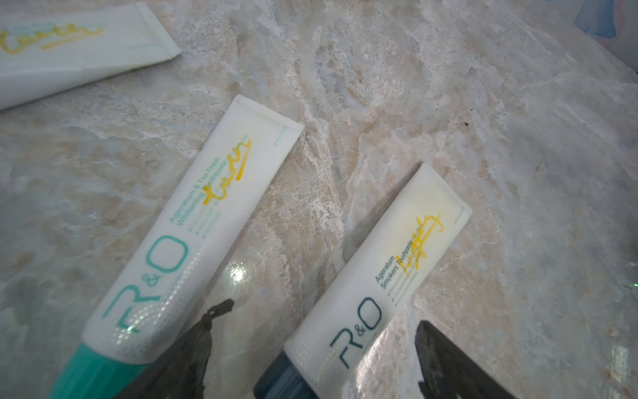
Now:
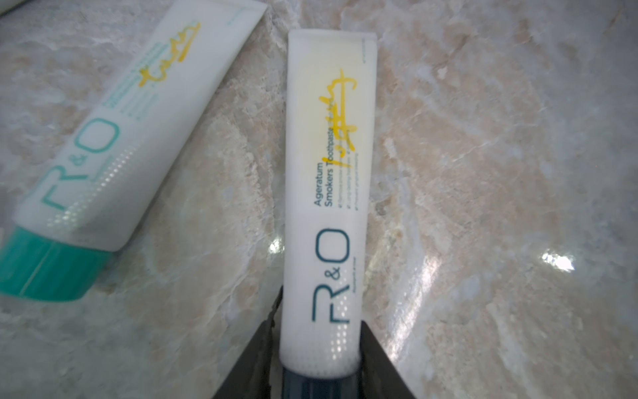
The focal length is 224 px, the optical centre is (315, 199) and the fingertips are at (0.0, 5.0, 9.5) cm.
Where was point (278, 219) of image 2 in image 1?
[306, 316]
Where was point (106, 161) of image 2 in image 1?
[176, 280]
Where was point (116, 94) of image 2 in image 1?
[183, 210]
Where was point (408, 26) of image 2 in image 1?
[408, 155]
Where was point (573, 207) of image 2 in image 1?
[520, 311]
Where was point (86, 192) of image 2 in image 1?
[158, 313]
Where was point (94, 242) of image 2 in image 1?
[151, 357]
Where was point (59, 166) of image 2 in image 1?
[132, 285]
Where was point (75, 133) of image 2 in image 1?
[145, 248]
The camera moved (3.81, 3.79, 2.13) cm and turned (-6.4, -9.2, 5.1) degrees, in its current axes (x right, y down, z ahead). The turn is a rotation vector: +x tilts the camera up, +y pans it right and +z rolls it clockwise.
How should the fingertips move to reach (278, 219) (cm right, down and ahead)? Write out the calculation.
Same point in image 1: (306, 316)
Lens distortion: small
With the camera's turn undone = (306, 316) rotated by (6.4, 9.2, -5.1) degrees = (351, 285)
Parallax in x = 351 - 278 = 73 px
Pixels from centre = 351 - 315 = 36 px
Depth = (focal length * move right - pixels from centre * move ahead) / parallax = (224 * 3.81 - 36 * 2.13) / 73 = (853.44 - 76.68) / 73 = 776.76 / 73 = 10.6 cm
Right of the camera = (x - centre x) * depth / focal length = (278 - 315) * 10.6 / 224 = -1.8 cm
Down from the camera = (y - centre y) * depth / focal length = (219 - 199) * 10.6 / 224 = 0.9 cm
Offset = (right, down, depth) - fingertips = (-1.8, 0.9, 10.6) - (0.0, 5.0, 9.5) = (-1.8, -4.1, 1.1) cm
Would the fingertips close on that exact spot? no
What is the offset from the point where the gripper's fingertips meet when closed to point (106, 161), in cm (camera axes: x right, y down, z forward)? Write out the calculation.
Same point in image 1: (176, 280)
Lens distortion: small
With the camera's turn undone = (176, 280) rotated by (6.4, 9.2, -5.1) degrees = (231, 257)
Parallax in x = 231 - 106 = 125 px
Pixels from centre = 231 - 315 = -84 px
Depth = (focal length * move right - pixels from centre * move ahead) / parallax = (224 * 3.81 - (-84) * 2.13) / 125 = (853.44 - (-178.92)) / 125 = 1032.36 / 125 = 8.3 cm
Right of the camera = (x - centre x) * depth / focal length = (106 - 315) * 8.3 / 224 = -7.7 cm
Down from the camera = (y - centre y) * depth / focal length = (161 - 199) * 8.3 / 224 = -1.4 cm
Offset = (right, down, depth) - fingertips = (-7.7, -1.4, 8.3) - (0.0, 5.0, 9.5) = (-7.7, -6.4, -1.2) cm
Would the fingertips close on that exact spot? no
